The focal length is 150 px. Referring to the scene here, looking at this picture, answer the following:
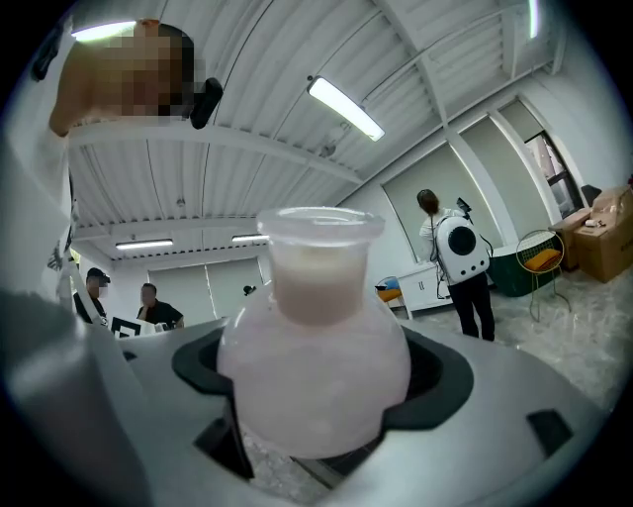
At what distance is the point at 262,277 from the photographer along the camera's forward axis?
497.1cm

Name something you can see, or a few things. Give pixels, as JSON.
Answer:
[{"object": "bottle", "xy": [315, 366]}]

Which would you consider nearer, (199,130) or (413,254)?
(199,130)

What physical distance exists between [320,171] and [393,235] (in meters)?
1.835

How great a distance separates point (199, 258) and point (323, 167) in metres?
4.323

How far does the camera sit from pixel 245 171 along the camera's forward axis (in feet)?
6.390

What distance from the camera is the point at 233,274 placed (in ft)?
14.914

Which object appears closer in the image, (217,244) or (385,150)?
(385,150)

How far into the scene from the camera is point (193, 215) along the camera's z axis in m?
2.326

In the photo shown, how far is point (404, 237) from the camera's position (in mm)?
2604

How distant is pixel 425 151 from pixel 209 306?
6.517 metres

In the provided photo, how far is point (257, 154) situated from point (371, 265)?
294.5cm

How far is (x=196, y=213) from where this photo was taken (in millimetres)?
2321

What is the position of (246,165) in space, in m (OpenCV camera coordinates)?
(-0.964, -1.164, 1.852)

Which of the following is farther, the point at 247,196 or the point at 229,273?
the point at 229,273

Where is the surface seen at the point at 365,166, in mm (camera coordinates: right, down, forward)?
(996, -1604, 2653)

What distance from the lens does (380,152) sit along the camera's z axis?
2320mm

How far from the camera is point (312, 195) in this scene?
3156 millimetres
